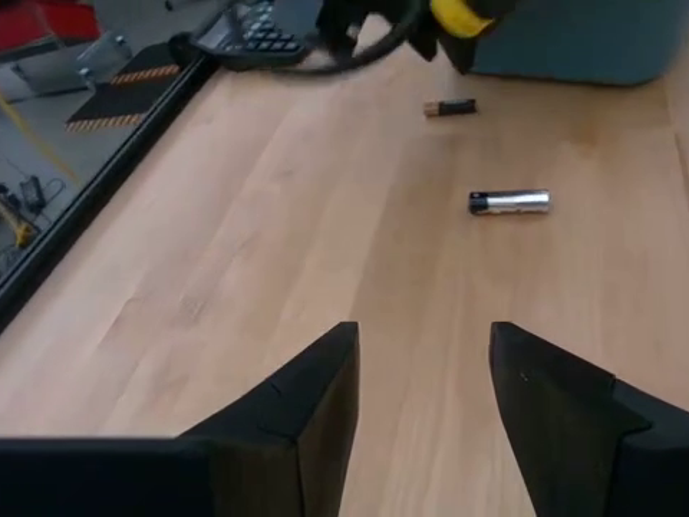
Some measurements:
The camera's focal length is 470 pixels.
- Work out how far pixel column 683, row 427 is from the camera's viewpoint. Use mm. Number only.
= 56
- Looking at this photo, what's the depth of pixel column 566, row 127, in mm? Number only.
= 316
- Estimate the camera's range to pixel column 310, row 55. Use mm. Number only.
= 540
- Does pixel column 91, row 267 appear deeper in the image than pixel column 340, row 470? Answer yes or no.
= yes
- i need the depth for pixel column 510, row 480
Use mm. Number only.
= 192
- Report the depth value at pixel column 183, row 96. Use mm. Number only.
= 571
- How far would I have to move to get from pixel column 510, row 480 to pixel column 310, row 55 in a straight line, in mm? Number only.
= 491
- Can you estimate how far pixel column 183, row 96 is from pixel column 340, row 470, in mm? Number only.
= 569
